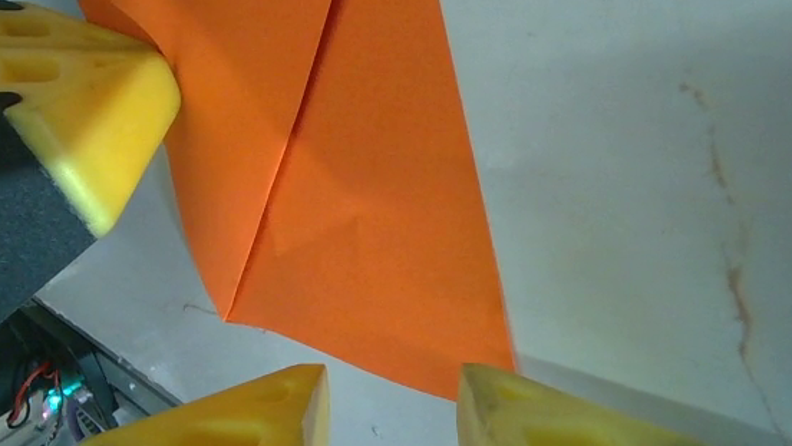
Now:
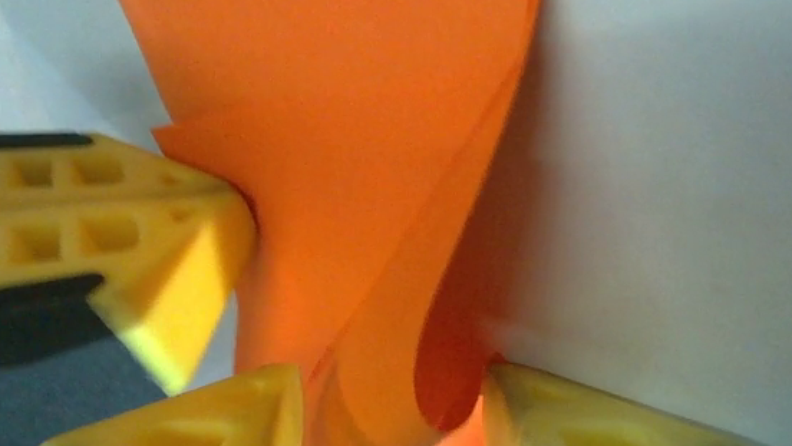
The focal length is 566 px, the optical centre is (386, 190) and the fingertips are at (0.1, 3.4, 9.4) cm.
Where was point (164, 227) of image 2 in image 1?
[84, 69]
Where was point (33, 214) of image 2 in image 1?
out of view
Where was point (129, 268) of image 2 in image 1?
[47, 94]
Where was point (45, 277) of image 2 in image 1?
out of view
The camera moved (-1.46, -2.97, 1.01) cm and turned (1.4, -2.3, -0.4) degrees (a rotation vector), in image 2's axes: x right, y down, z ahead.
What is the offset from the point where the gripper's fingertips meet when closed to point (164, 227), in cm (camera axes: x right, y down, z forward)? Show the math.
In image 1: (84, 69)
Lens distortion: small
With the camera's turn undone = (84, 69) rotated by (-1.4, 2.3, 0.4) degrees = (115, 84)
Shift in y = 84 - 227 = -143 px
Pixels from centre = 84 - 190 = -106 px
Depth = (focal length × move down - pixels from centre × move ahead) / shift = (566 × (-2.97) - (-106) × 1.01) / (-143) = (-1681.02 - (-107.06)) / (-143) = -1573.96 / (-143) = 11.0 cm
Right of the camera = (x - centre x) × depth / focal length = (164 - 386) × 11.0 / 566 = -4.3 cm
Down from the camera = (y - centre y) × depth / focal length = (227 - 190) × 11.0 / 566 = 0.7 cm
From the fingertips = (right, down, depth) - fingertips = (-4.3, 0.7, 11.0) - (0.1, 3.4, 9.4) = (-4.4, -2.7, 1.6) cm
Between the fingers? no
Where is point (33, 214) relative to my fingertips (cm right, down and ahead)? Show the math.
In image 1: out of view, so can't triangulate
Depth ≈ 10.3 cm
Right of the camera = (x - centre x) × depth / focal length = (33 - 386) × 10.3 / 566 = -6.4 cm
Down from the camera = (y - centre y) × depth / focal length = (214 - 190) × 10.3 / 566 = 0.4 cm
From the fingertips = (right, down, depth) - fingertips = (-6.4, 0.4, 10.3) - (0.1, 3.4, 9.4) = (-6.5, -3.0, 0.9) cm
Between the fingers? no
